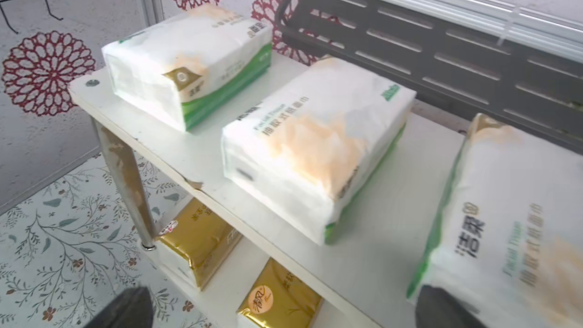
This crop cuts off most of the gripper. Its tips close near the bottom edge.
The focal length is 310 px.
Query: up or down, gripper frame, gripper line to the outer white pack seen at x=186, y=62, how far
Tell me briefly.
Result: Approximately 2.1 centimeters up.
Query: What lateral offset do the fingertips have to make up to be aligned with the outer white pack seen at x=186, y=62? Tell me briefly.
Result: Something like 8.0 centimeters left.
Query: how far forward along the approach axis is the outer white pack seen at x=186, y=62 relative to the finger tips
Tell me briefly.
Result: Approx. 18.5 centimeters.
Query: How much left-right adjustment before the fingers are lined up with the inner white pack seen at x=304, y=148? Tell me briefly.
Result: Around 1.2 centimeters right.
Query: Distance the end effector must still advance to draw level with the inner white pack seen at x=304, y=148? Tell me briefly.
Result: Approximately 10.5 centimeters.
